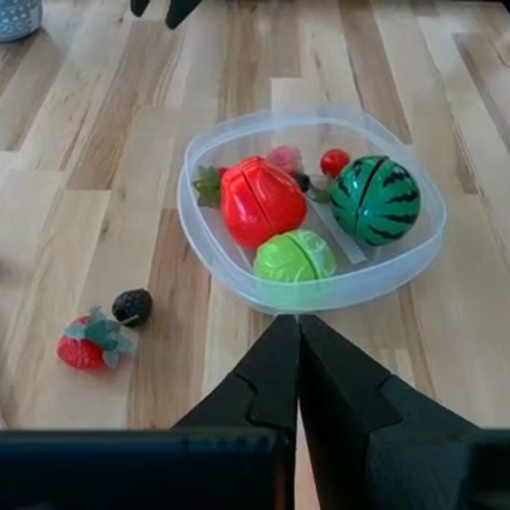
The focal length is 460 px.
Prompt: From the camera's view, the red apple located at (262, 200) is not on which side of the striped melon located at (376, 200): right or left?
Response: Right.

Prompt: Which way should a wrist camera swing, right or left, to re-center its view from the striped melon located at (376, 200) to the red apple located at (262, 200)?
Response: Left.

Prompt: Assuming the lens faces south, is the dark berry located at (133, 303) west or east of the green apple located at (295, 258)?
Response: East.

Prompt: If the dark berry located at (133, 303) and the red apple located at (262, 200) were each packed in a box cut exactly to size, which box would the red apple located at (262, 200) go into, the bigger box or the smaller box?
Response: The bigger box.

